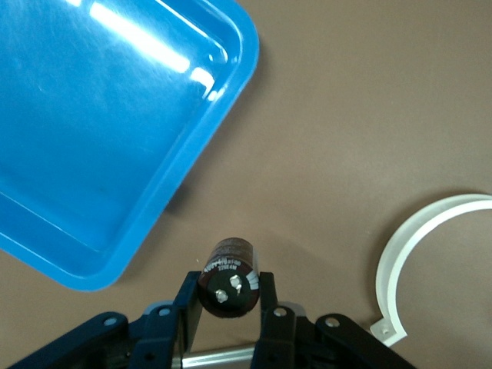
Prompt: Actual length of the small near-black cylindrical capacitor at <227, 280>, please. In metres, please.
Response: around 0.044 metres

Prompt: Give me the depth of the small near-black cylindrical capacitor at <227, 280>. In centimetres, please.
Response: Somewhere near 14.1 centimetres.

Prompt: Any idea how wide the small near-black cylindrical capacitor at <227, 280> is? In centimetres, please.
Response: Best guess: 2.8 centimetres.

